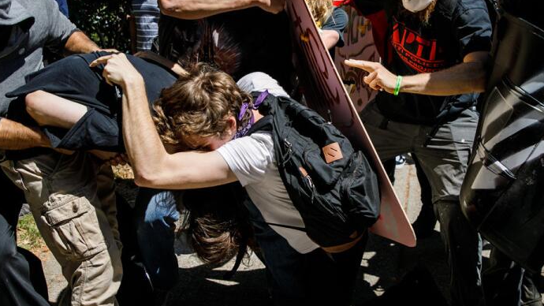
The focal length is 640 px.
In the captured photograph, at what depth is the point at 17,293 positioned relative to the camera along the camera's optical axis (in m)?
2.68

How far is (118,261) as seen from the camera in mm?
2733

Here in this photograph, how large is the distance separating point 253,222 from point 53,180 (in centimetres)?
87

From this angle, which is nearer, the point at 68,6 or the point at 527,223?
the point at 527,223

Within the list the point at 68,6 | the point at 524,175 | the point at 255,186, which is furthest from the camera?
the point at 68,6

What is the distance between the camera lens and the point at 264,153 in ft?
8.13

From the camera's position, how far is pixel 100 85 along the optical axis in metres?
2.57

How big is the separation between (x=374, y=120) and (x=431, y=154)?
0.40 metres

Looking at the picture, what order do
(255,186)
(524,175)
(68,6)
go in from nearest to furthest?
1. (524,175)
2. (255,186)
3. (68,6)

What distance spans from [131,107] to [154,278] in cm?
115

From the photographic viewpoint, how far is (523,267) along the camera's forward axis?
2.27 m

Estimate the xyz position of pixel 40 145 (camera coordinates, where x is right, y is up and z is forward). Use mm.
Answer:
(-880, 29, 2528)

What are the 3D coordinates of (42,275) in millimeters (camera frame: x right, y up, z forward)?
(-983, -528, 2859)

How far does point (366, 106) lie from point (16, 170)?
1815mm

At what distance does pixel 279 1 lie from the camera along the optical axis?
2858 mm

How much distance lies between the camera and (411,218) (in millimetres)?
4823

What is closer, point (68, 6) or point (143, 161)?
point (143, 161)

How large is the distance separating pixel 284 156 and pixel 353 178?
28 cm

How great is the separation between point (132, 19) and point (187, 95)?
3.63 metres

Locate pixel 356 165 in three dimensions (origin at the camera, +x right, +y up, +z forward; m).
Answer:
(0.33, -0.05, 2.51)

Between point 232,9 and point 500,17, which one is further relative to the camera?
point 232,9

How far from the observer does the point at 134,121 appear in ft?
7.77

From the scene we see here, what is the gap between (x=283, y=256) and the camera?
9.83 feet
